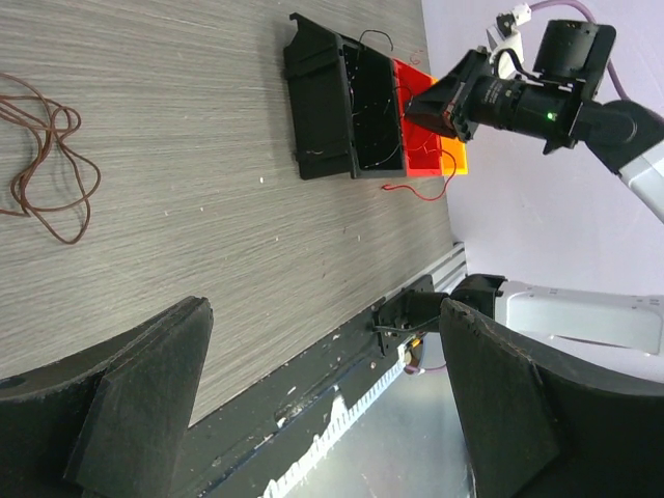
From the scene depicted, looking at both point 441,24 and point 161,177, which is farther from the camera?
point 441,24

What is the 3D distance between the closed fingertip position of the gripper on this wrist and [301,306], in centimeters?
30.7

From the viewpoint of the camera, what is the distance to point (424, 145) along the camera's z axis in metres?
0.59

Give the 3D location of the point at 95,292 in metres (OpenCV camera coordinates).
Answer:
(-0.163, 0.028, 0.278)

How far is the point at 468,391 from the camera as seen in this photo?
0.375 feet

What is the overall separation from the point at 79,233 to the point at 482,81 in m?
0.45

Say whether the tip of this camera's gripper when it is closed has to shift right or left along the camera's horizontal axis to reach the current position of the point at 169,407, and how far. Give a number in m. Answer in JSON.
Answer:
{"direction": "left", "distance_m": 0.040}

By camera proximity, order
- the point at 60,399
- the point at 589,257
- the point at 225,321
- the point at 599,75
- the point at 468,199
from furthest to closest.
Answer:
the point at 468,199, the point at 589,257, the point at 599,75, the point at 225,321, the point at 60,399

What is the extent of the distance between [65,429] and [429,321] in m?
0.58

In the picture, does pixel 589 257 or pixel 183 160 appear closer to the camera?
pixel 183 160

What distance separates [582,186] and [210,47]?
684 mm

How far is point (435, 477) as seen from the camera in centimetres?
71.7

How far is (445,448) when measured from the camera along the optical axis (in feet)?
2.50

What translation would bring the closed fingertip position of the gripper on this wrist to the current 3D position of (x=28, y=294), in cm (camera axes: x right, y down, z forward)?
(-18.3, 0.8, 9.7)

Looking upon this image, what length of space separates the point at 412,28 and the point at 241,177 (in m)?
0.53

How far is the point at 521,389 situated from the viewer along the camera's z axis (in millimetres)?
84

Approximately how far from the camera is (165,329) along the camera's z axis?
0.10 meters

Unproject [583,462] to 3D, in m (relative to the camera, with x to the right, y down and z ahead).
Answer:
(0.040, 0.034, 0.065)

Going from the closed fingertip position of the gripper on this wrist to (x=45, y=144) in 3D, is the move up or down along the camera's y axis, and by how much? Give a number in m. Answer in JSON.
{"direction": "up", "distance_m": 0.085}

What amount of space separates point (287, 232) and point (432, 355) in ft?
1.38

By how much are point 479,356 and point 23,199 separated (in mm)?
265

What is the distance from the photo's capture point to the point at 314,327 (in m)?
0.47

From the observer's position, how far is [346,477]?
1.647ft

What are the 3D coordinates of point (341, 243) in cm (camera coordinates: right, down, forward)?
(1.1, -1.0, 52.0)

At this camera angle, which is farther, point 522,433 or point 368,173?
point 368,173

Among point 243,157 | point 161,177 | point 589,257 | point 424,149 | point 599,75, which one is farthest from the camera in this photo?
point 589,257

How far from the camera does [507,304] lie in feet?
1.76
